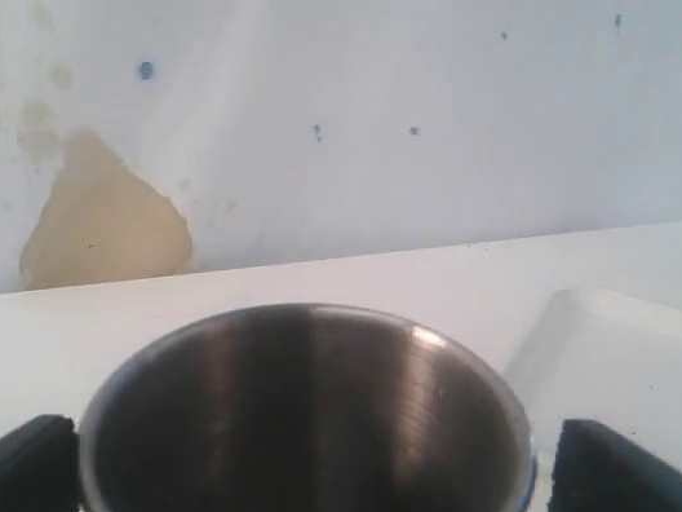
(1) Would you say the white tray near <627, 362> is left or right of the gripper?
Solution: right
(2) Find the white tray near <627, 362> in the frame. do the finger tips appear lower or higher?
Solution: lower
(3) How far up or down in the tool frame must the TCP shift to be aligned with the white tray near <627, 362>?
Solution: 10.6 centimetres down
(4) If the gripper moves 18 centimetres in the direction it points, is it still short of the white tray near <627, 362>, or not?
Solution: yes
